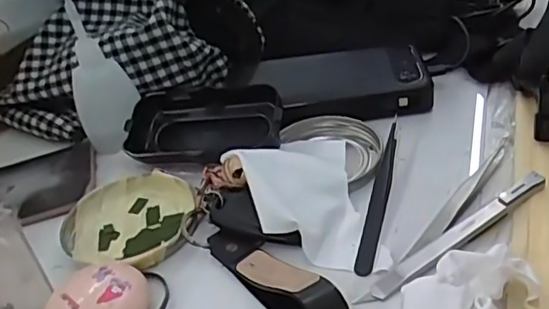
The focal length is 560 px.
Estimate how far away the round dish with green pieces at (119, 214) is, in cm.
34.8
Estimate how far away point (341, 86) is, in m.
0.425
